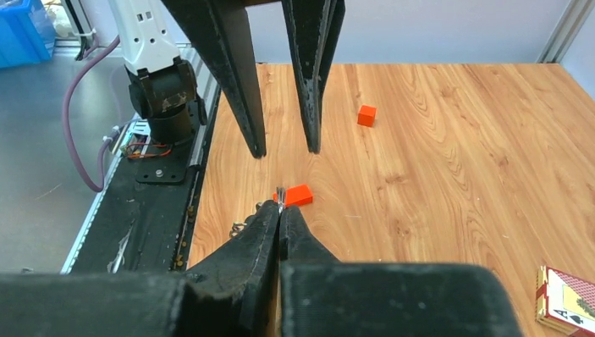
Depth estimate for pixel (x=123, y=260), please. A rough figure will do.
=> 44 cm.
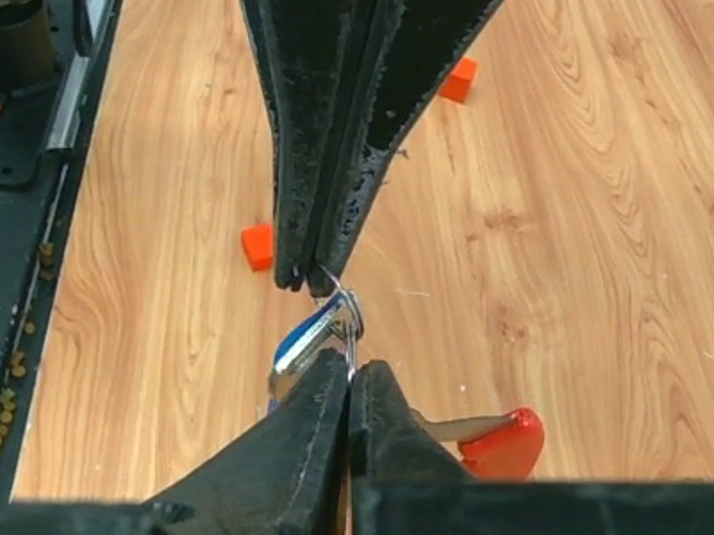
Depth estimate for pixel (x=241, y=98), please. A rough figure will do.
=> 57 cm.
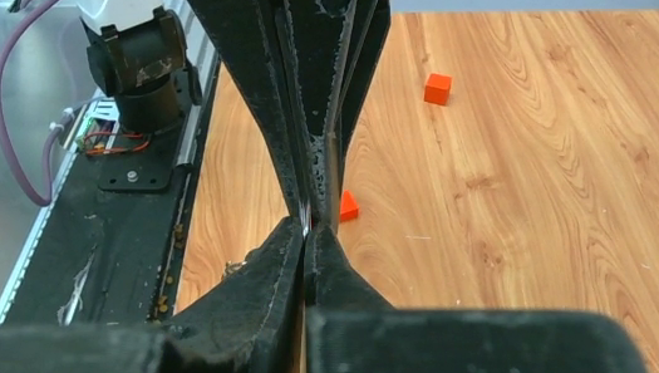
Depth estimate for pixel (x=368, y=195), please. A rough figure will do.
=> 53 cm.
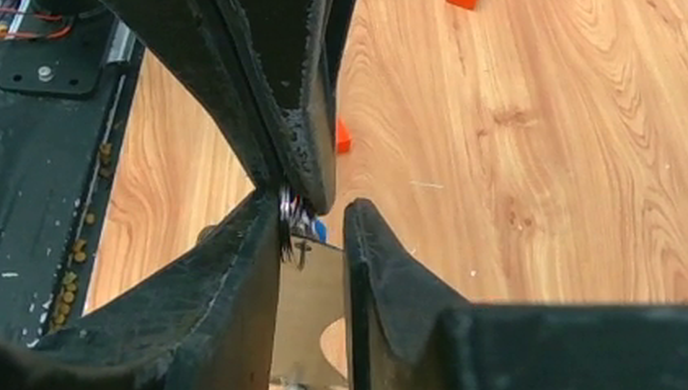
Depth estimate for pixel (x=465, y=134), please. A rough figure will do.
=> 52 cm.
